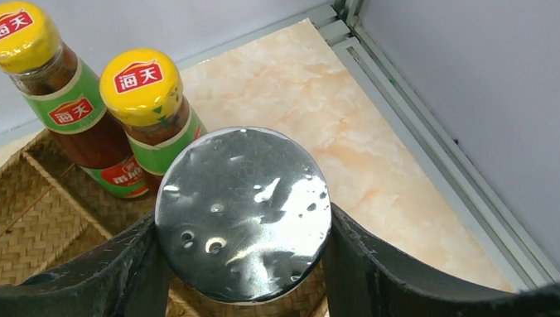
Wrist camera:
Query: Determine whether pixel (410, 249) is positioned at a distance of less than 6 inches from the camera.
Result: No
Query: depth of pixel (75, 87)
Result: Roughly 7 inches
Query: Report the depth value at pixel (374, 20).
Result: Roughly 17 inches
